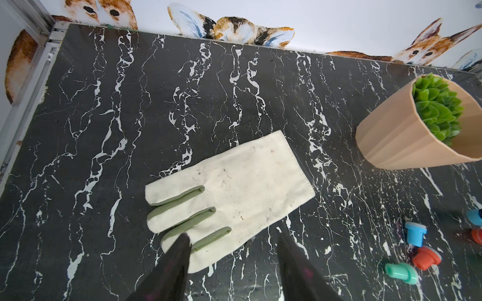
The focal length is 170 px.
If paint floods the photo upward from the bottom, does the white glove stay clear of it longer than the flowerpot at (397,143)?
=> No
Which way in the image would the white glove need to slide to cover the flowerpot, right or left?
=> Right
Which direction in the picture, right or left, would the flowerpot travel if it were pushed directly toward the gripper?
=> Left
